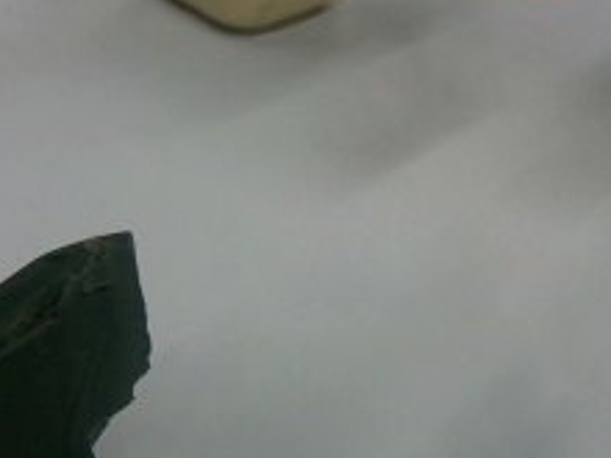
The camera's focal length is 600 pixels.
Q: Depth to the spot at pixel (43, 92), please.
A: 25.1 cm.
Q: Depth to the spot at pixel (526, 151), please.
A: 24.9 cm.
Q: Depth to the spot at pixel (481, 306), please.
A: 18.9 cm.
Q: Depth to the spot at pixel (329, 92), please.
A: 26.7 cm.
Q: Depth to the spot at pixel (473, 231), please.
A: 21.2 cm.
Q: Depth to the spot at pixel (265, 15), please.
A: 29.1 cm.
